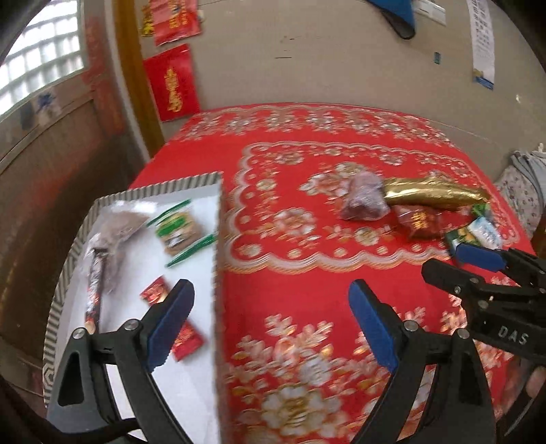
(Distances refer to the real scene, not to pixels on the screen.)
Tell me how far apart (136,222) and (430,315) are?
348 millimetres

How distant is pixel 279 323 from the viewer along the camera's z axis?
0.541ft

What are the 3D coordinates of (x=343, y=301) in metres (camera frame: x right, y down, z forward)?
(0.066, 0.069, 0.174)

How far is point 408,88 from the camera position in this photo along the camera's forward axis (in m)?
0.48

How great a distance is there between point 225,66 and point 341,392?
2.425ft

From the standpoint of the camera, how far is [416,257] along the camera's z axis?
19.5 centimetres

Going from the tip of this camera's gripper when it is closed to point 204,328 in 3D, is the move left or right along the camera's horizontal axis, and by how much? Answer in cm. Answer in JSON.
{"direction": "left", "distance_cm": 5.8}

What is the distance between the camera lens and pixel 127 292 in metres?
0.18

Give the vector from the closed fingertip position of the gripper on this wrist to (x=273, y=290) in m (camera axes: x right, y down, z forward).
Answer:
(0.003, 0.025, 0.056)

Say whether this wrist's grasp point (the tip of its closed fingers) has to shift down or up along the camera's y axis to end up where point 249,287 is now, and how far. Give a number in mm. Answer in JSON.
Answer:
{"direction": "down", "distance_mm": 23}

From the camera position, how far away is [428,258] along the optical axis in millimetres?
192

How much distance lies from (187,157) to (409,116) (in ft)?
2.30

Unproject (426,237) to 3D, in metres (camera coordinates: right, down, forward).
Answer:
(0.191, 0.015, 0.205)

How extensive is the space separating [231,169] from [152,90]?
540mm

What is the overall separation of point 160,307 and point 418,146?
540 mm

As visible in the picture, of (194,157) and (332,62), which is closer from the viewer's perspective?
(194,157)

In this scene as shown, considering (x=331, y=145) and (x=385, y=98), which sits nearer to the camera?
(x=331, y=145)

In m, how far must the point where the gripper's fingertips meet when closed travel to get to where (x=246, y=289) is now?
0.07

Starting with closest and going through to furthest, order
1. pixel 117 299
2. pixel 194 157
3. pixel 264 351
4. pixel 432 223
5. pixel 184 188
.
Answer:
1. pixel 264 351
2. pixel 117 299
3. pixel 432 223
4. pixel 184 188
5. pixel 194 157

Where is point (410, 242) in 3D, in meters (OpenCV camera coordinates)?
(0.168, 0.021, 0.210)

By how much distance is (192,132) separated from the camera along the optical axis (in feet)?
1.50

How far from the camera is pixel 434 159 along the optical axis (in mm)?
339

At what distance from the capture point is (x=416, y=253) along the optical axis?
19.9 centimetres

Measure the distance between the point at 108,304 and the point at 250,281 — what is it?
16.8 cm

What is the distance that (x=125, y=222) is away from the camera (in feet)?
0.70

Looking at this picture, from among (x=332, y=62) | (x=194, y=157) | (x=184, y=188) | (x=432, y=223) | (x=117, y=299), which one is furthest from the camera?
(x=332, y=62)

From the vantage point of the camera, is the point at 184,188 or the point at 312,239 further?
the point at 184,188
